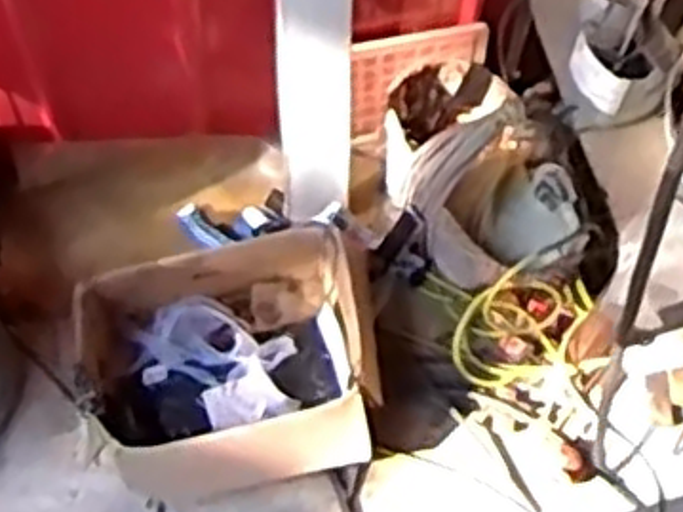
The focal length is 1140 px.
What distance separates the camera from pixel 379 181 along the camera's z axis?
6.319ft

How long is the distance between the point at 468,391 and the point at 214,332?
16.23 inches

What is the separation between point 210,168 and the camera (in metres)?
1.98

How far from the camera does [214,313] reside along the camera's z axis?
1800 mm

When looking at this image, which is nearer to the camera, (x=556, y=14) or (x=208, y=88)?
(x=556, y=14)

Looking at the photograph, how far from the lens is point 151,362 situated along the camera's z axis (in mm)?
1799

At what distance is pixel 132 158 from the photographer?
1.92m

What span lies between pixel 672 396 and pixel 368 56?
721 mm

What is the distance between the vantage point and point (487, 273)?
1.70 meters

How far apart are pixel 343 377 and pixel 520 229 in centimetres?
35.4

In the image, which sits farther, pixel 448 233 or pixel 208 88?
pixel 208 88

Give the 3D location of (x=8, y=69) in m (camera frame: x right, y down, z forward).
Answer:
(-0.500, -0.280, 1.703)

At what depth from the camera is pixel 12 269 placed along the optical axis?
1889 mm

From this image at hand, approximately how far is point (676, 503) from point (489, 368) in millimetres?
348

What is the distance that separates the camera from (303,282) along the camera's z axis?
181.7cm

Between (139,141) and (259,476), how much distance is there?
600mm

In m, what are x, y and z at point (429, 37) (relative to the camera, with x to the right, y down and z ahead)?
(0.138, -0.347, 1.808)

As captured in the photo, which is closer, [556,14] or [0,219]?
[556,14]

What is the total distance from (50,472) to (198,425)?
0.26m

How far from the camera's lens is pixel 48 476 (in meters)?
1.76

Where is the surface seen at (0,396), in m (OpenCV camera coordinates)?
(-0.511, 0.211, 1.707)
